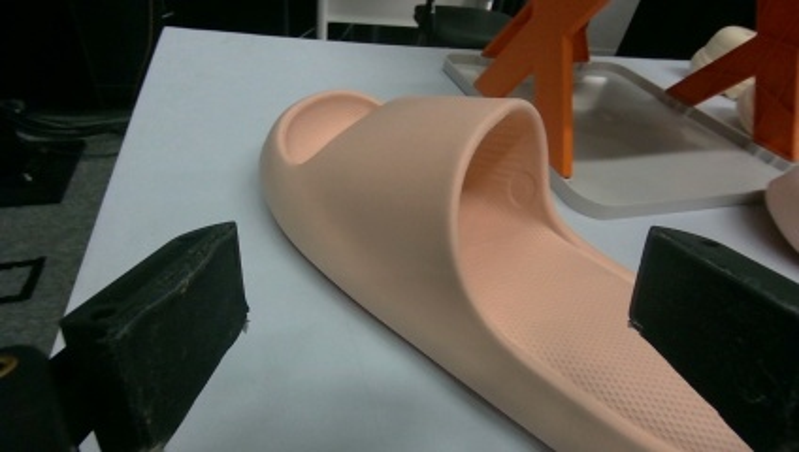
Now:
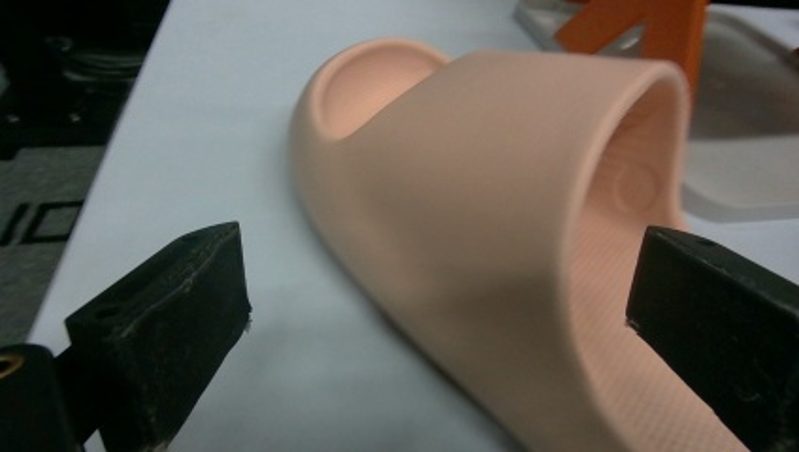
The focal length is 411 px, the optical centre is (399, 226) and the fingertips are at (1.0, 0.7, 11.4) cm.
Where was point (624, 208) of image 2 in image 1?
[516, 204]
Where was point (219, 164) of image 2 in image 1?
[201, 193]
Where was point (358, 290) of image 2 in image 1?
[334, 286]
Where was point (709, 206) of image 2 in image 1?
[594, 207]
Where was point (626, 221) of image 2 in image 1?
[518, 213]
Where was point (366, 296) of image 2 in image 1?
[342, 291]
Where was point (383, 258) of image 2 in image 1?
[342, 250]
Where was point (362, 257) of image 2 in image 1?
[327, 252]
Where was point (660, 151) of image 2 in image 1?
[533, 161]
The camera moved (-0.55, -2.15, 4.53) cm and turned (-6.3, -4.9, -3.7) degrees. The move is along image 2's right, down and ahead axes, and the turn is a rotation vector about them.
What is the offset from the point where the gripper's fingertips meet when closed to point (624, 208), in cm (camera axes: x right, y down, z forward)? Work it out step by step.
In image 1: (516, 204)
Lens distortion: small
With the camera's turn undone = (516, 204) rotated by (6.3, 4.9, 3.7) degrees = (559, 166)
Shift in x = 559 − 624 = -65 px
Pixels from centre = 559 − 399 = 160 px
Depth = (focal length × move right − pixels from centre × move ahead) ÷ shift = (411 × (-0.55) − 160 × 4.53) ÷ (-65) = (-226.05 − 724.8) ÷ (-65) = -950.85 ÷ (-65) = 14.6 cm
Right of the camera = (x − centre x) × depth ÷ focal length = (624 − 399) × 14.6 ÷ 411 = 8.0 cm
Down from the camera = (y − centre y) × depth ÷ focal length = (208 − 226) × 14.6 ÷ 411 = -0.6 cm
From the fingertips = (right, down, depth) − fingertips = (8.0, -0.6, 14.6) − (1.0, 0.7, 11.4) = (7.0, -1.3, 3.2) cm
Between the fingers? no
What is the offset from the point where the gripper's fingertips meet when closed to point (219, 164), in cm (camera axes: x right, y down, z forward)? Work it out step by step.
In image 1: (201, 193)
Lens distortion: small
With the camera's turn undone = (201, 193) rotated by (6.3, 4.9, 3.7) degrees = (244, 138)
Shift in y = 138 − 164 = -26 px
Pixels from centre = 138 − 226 = -88 px
Depth = (focal length × move down − pixels from centre × move ahead) ÷ shift = (411 × (-2.15) − (-88) × 4.53) ÷ (-26) = (-883.65 − (-398.64)) ÷ (-26) = -485.01 ÷ (-26) = 18.7 cm
Right of the camera = (x − centre x) × depth ÷ focal length = (219 − 399) × 18.7 ÷ 411 = -8.2 cm
Down from the camera = (y − centre y) × depth ÷ focal length = (164 − 226) × 18.7 ÷ 411 = -2.8 cm
From the fingertips = (right, down, depth) − fingertips = (-8.2, -2.8, 18.7) − (1.0, 0.7, 11.4) = (-9.2, -3.5, 7.3) cm
Between the fingers? no
